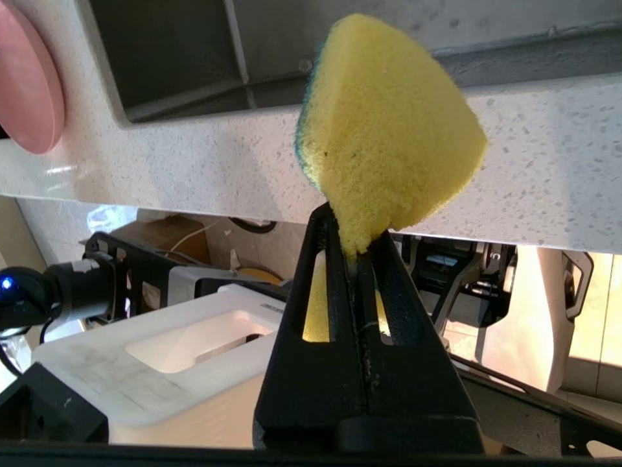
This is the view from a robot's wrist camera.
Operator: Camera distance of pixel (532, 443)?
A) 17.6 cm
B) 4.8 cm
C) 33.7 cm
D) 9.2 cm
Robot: C
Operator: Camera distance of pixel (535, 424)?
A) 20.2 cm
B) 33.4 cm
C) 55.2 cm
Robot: B
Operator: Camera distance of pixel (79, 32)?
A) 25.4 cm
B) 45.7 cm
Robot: B
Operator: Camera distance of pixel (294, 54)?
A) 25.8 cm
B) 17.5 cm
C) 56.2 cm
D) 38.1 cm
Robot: C
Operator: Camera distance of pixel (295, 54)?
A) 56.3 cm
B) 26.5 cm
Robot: A
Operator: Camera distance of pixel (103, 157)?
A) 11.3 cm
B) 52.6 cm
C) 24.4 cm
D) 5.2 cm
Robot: B
